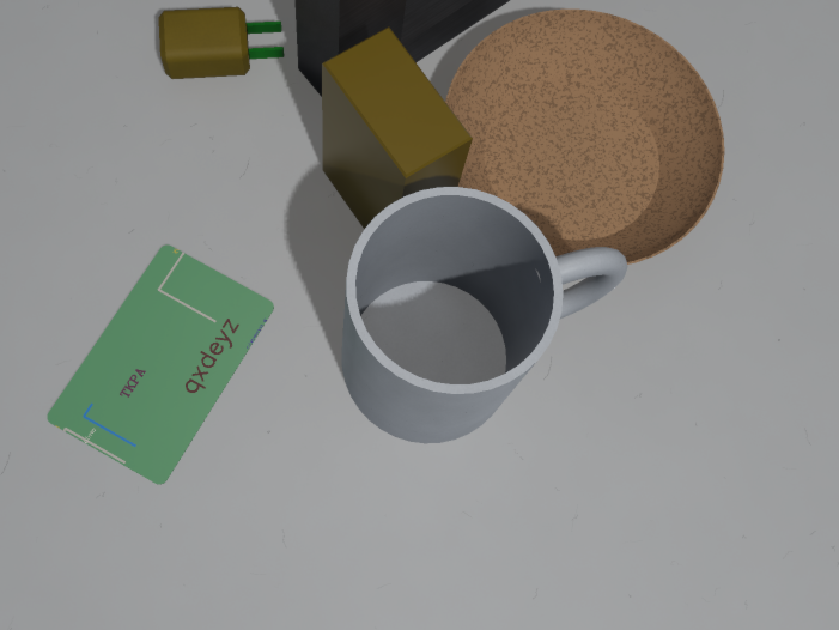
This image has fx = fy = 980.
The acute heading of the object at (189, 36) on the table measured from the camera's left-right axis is 7°.
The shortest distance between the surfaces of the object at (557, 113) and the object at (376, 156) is 0.8 cm.
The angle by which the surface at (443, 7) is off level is 0°.
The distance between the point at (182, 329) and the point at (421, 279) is 10.0 cm.
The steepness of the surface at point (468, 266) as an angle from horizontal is 90°.
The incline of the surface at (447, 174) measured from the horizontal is 90°.
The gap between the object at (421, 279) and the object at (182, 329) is 3.1 cm.
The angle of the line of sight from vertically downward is 18°.
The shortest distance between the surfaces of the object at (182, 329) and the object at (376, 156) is 5.0 cm.
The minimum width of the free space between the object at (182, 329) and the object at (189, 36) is 7.6 cm.
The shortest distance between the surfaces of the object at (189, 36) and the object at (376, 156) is 5.2 cm.
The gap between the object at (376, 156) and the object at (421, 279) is 0.8 cm.
